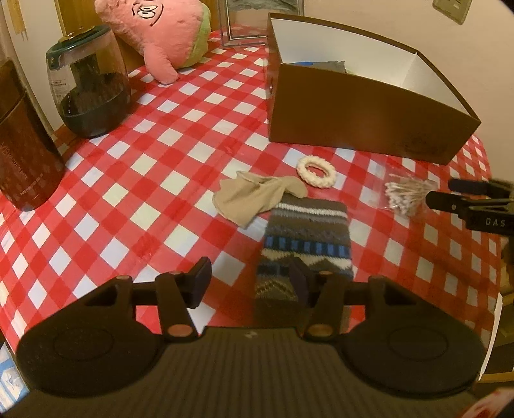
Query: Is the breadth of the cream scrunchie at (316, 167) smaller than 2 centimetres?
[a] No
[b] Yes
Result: a
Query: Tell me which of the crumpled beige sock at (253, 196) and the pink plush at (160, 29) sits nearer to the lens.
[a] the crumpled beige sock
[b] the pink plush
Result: a
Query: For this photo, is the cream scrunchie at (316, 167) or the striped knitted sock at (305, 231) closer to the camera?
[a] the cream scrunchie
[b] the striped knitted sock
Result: b
